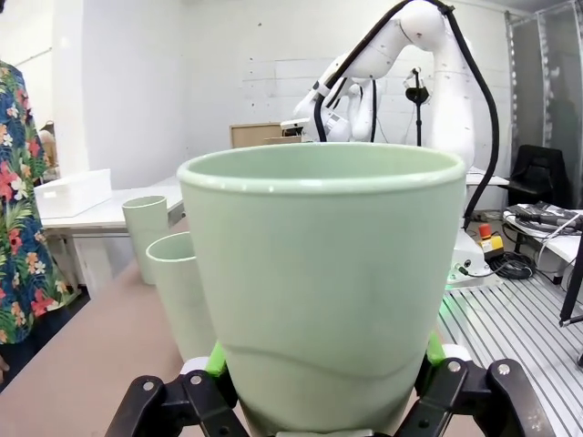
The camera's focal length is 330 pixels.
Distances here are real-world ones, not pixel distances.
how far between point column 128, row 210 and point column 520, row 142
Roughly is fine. approx. 3.8 m
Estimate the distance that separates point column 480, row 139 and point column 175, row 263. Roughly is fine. approx. 3.8 m
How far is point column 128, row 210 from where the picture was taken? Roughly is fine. approx. 0.5 m
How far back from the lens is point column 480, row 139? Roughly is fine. approx. 3.2 m
